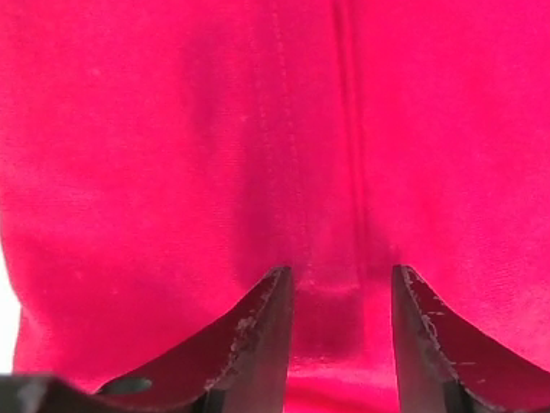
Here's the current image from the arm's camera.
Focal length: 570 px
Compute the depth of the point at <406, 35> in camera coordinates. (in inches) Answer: 5.1in.
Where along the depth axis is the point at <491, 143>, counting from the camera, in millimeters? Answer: 135mm.
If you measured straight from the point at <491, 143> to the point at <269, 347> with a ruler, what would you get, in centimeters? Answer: 7.7cm.
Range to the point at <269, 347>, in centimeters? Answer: 9.6cm.
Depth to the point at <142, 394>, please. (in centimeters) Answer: 7.2cm.
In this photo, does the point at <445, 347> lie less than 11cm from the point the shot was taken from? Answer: Yes.
